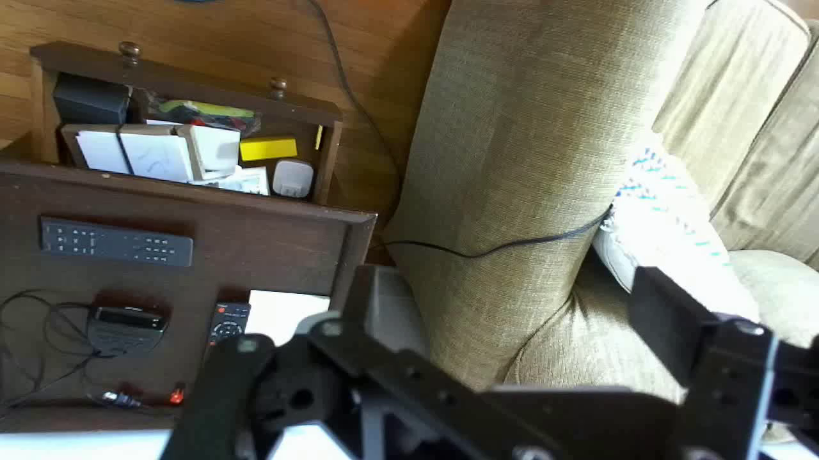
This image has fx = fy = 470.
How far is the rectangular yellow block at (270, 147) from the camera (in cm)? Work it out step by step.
Physical span ≈ 8.4 cm
Edges: (240, 151), (296, 145)
Span in the image = √((296 - 240)² + (151 - 145)²) = 56 px
Depth = focal length × physical span / span in the image = 470 × 8.4 / 56 = 70.5 cm
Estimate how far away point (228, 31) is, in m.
1.134
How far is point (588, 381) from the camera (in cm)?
76.8
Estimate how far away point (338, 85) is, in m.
1.262
